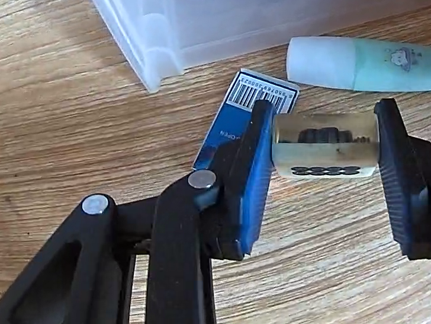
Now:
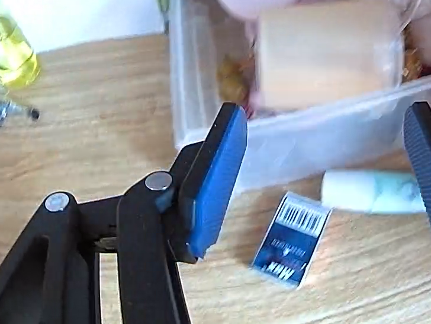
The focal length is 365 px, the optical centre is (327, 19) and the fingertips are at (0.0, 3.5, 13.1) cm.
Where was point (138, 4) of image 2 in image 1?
out of view
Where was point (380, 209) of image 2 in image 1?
[363, 85]
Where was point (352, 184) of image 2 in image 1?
[325, 53]
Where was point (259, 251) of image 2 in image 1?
[202, 147]
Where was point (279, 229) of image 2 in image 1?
[230, 116]
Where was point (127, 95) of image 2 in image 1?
out of view
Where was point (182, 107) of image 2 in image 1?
out of view
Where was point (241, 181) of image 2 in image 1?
[187, 57]
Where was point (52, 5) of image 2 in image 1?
out of view
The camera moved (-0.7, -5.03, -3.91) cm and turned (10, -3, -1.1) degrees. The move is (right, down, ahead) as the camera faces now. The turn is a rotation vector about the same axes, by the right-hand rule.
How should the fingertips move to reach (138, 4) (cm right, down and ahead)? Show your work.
Match in image 1: out of view, so can't triangulate
Depth ≈ 25.7 cm
Right of the camera ≈ -14.7 cm
Down from the camera ≈ -1.1 cm
Offset = (right, down, depth) - fingertips = (-14.7, -1.1, 25.7) - (0.0, 3.5, 13.1) = (-14.7, -4.6, 12.6) cm
Is that point where the fingertips would close? no
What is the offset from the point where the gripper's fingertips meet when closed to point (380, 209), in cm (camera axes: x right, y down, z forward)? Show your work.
Match in image 1: (363, 85)
Lens distortion: too large to triangulate
Depth ≈ 17.8 cm
Right of the camera ≈ 2.9 cm
Down from the camera ≈ 10.3 cm
Offset = (right, down, depth) - fingertips = (2.9, 10.3, 17.8) - (0.0, 3.5, 13.1) = (2.9, 6.8, 4.7) cm
Is that point where the fingertips would close? no
